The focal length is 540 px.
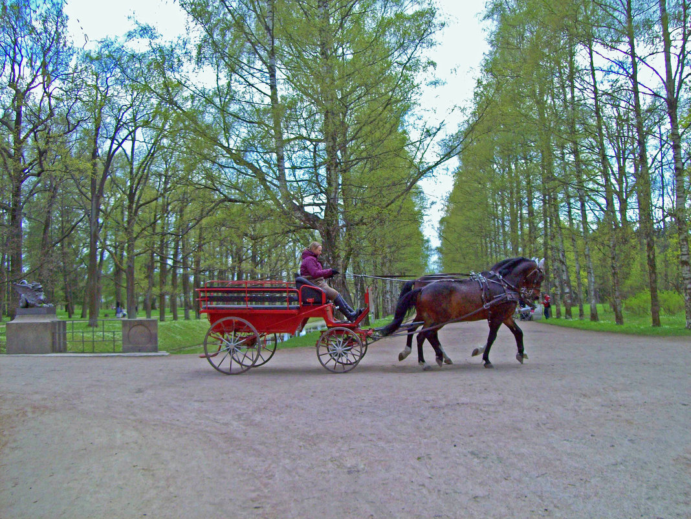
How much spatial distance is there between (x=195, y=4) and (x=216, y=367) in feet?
33.2

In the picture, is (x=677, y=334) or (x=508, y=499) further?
(x=677, y=334)

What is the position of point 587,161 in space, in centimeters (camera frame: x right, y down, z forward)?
(930, -378, 2059)

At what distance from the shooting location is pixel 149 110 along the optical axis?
2191 cm

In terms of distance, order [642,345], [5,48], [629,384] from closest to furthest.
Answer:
[629,384]
[642,345]
[5,48]

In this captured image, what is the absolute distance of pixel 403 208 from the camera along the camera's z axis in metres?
21.0

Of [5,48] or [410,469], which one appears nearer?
[410,469]

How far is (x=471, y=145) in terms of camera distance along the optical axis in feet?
53.5

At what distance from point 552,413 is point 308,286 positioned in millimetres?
4935

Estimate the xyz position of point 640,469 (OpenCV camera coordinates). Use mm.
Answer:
(2336, 1661, 4250)

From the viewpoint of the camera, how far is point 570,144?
20781 millimetres

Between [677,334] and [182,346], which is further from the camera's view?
[182,346]

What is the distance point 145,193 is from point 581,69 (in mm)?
23409

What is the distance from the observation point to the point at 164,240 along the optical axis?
96.3ft

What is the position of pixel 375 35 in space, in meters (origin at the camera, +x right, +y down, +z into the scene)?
(0.82, -6.10, 14.66)

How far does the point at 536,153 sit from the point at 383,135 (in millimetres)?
10933

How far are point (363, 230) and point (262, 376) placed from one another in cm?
916

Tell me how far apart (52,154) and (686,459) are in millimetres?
25822

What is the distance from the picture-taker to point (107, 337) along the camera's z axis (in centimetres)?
1605

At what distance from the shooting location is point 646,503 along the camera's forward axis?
3648mm

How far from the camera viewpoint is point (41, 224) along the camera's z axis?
116 ft

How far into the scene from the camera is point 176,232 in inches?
1038

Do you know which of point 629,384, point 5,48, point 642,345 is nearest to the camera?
point 629,384
